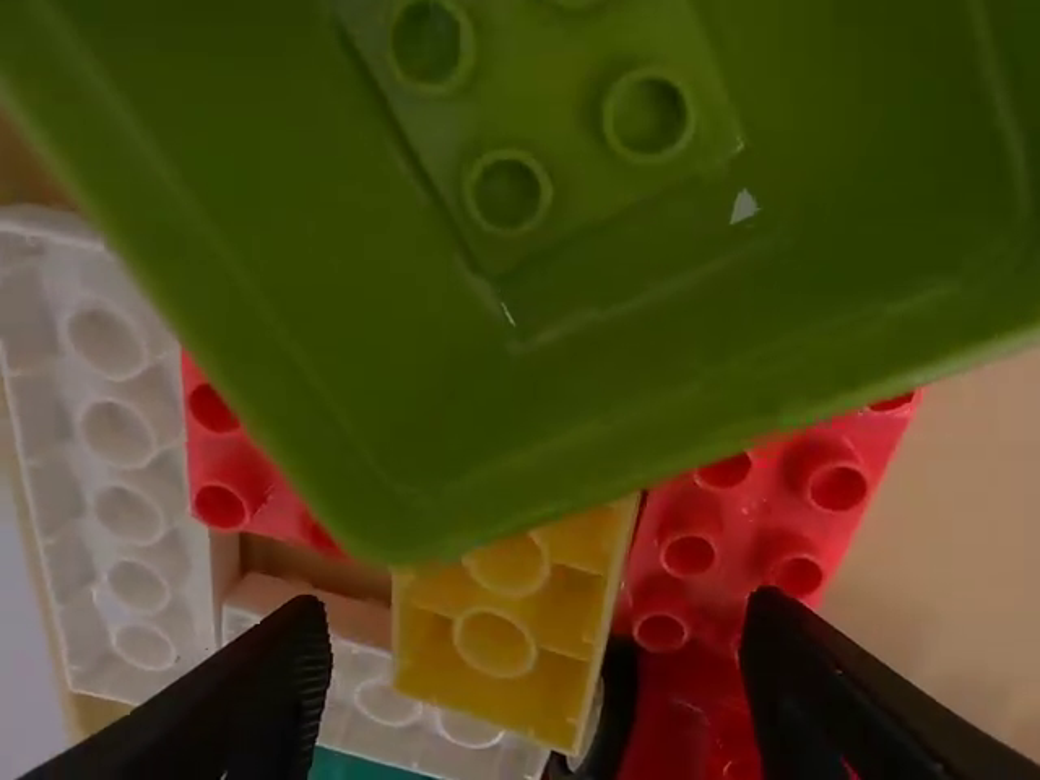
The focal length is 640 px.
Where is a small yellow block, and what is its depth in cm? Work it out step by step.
Pixel: (496, 634)
Edges: (393, 579), (608, 625)
Size in the image = sqrt((608 - 393)^2 + (625 - 579)^2) = 220 px
True size ≈ 3.1 cm
Distance from the camera = focal length * true size / size in the image = 640 * 3.1 / 220 = 9.0 cm
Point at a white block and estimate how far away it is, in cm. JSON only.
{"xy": [114, 437], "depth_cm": 10.6}
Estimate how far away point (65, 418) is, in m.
0.10
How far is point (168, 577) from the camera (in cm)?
11.7
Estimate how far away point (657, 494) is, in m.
0.10
